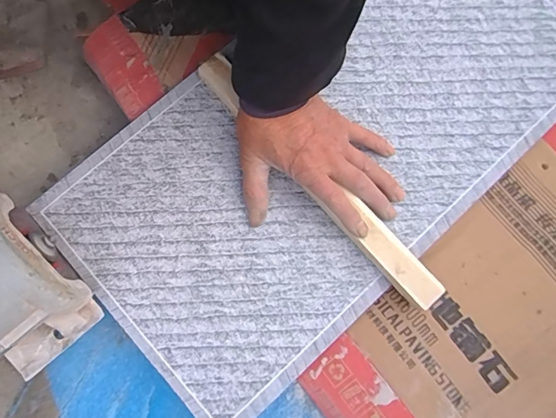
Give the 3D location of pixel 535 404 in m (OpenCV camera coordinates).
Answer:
(0.241, 0.185, 0.449)

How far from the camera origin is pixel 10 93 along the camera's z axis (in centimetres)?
50.3

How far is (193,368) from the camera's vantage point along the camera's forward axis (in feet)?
1.349

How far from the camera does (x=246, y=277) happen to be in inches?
16.94

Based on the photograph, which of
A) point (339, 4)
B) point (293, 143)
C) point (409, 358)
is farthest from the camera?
point (409, 358)

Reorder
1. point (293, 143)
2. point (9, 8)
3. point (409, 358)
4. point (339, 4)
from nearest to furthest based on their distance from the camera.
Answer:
point (339, 4)
point (293, 143)
point (409, 358)
point (9, 8)

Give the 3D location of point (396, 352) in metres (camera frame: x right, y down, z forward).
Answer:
(0.113, 0.140, 0.446)

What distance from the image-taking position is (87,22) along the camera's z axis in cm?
53.1

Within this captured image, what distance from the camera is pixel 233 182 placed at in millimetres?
442

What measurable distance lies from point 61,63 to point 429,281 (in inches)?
19.53

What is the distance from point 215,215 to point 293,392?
0.192 metres

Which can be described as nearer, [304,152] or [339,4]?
[339,4]

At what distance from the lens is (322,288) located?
44.0cm

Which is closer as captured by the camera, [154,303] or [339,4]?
[339,4]

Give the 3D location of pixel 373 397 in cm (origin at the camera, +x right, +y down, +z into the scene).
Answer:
(8.8, 17.9, 43.2)

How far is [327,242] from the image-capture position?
448 millimetres

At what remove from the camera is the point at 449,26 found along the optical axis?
502 mm

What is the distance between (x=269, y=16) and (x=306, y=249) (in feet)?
0.752

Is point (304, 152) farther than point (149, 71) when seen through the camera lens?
No

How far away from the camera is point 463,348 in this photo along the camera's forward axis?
45.5cm

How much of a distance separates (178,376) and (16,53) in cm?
44.1

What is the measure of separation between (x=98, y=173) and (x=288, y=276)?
21.9 cm

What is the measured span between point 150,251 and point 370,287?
22.2 centimetres
